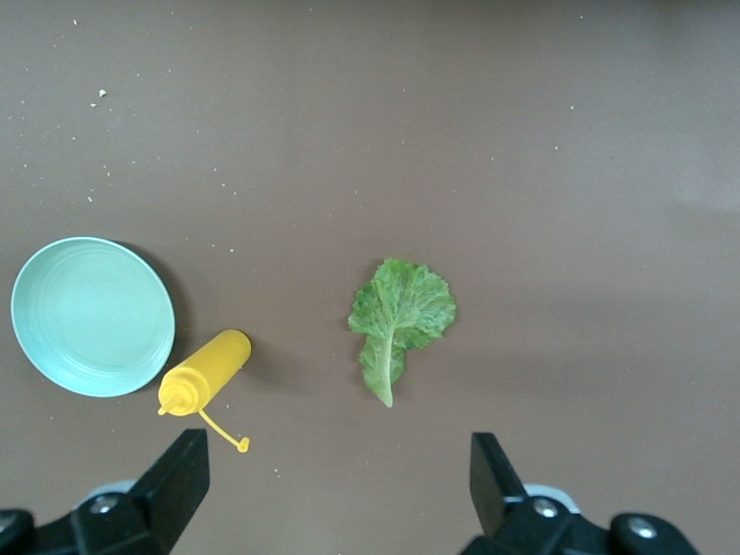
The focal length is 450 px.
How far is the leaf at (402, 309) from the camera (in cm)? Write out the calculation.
Actual span ≈ 13.9 cm
Opposite edges: (362, 365), (430, 272)
Span in pixels = sqrt((430 - 362)^2 + (365 - 272)^2) = 115 px
Distance = focal length * actual span / span in pixels = 450 * 13.9 / 115 = 54.4 cm
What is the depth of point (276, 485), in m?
0.592
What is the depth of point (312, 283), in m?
0.541
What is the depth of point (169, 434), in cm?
58.2
